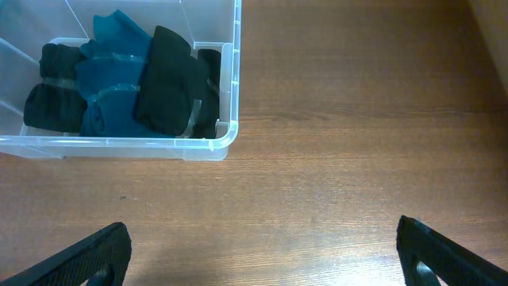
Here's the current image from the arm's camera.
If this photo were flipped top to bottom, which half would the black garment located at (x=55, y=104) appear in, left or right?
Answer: left
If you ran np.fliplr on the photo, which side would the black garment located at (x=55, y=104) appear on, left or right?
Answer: right
